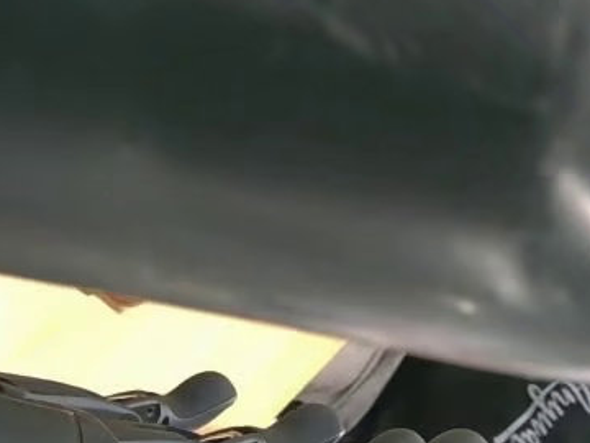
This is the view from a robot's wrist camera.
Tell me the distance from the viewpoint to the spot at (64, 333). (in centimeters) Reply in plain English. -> The distance from the camera to the spot at (64, 333) is 46.4 centimeters.
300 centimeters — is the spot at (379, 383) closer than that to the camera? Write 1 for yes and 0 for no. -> 1
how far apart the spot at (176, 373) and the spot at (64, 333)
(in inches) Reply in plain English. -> The direct distance between the spot at (176, 373) and the spot at (64, 333) works out to 4.9 inches.
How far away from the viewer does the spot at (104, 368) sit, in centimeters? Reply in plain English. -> The spot at (104, 368) has a depth from the camera of 50.4 centimeters.
